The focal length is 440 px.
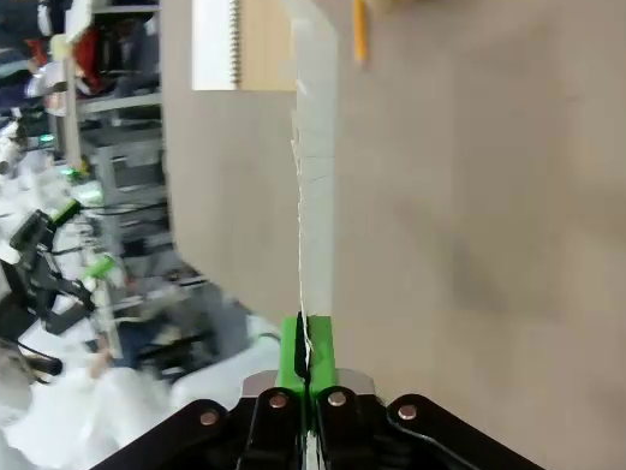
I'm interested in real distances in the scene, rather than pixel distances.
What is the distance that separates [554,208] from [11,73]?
12.574 feet

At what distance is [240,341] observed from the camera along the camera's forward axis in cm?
276.5

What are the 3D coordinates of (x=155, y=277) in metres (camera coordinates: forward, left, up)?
(2.955, 1.113, -0.301)

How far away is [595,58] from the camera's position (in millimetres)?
229

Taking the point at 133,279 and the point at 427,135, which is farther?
the point at 133,279

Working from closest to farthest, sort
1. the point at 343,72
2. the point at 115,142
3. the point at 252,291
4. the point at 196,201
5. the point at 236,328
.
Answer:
the point at 343,72, the point at 252,291, the point at 196,201, the point at 115,142, the point at 236,328

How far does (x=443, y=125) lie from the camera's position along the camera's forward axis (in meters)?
0.342

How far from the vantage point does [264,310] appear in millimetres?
655

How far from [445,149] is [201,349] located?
331.2cm

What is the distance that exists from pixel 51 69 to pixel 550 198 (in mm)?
2257

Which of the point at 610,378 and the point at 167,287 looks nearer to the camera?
the point at 610,378

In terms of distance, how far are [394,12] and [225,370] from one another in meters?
0.727

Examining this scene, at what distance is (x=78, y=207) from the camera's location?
46.0 centimetres

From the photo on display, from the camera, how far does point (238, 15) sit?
53.3cm

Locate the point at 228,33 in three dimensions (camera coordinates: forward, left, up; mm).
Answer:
(552, 117, 278)

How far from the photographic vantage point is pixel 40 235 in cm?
43.2

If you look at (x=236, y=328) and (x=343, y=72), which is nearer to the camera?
(x=343, y=72)

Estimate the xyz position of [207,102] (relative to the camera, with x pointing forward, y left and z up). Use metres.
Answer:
(0.659, 0.168, 0.209)

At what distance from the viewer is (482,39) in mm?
292

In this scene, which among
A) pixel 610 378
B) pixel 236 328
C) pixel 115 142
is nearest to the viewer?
pixel 610 378

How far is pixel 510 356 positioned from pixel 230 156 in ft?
1.544

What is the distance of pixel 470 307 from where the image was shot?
36.2 centimetres

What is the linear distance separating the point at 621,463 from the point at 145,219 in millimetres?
2535
